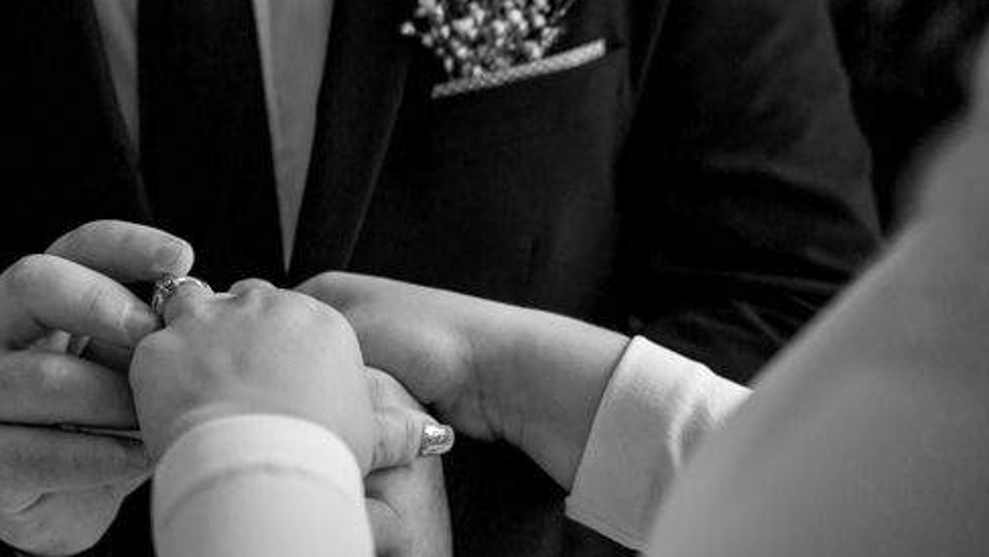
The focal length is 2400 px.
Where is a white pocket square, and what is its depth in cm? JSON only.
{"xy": [524, 70], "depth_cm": 115.0}
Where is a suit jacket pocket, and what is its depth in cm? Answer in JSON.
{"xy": [526, 104], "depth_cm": 115.1}
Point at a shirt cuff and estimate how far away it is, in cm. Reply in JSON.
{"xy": [644, 438], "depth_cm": 100.1}
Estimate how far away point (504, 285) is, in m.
1.165
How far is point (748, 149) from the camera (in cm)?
116.4
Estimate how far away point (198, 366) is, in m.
0.806
